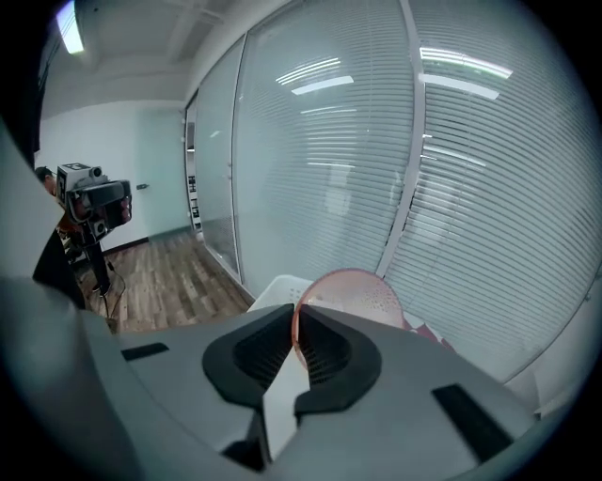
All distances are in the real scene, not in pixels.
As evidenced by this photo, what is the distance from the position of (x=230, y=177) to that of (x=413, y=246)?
47.78 inches

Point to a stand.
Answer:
(89, 202)

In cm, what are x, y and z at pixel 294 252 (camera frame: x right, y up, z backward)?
(-3.0, -8.4, -82.3)

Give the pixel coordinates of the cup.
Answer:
[357,293]

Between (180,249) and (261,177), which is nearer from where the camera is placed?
(261,177)

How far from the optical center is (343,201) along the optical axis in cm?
56.2

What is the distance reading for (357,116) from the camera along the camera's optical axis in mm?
413

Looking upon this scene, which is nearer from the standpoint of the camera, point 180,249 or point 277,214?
point 277,214

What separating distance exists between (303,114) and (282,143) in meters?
0.179

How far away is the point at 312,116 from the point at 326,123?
0.275ft

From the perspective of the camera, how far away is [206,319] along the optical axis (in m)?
1.075

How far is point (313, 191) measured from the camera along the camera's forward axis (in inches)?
24.93

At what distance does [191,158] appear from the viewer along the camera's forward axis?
2.105 meters

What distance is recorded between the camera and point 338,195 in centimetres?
57.1

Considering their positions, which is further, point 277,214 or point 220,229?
point 220,229

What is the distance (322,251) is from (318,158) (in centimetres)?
43.8

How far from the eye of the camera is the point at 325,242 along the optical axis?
0.675 metres

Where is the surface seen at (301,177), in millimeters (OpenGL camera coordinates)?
(7, 293, -650)

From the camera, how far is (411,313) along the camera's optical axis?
0.478 metres
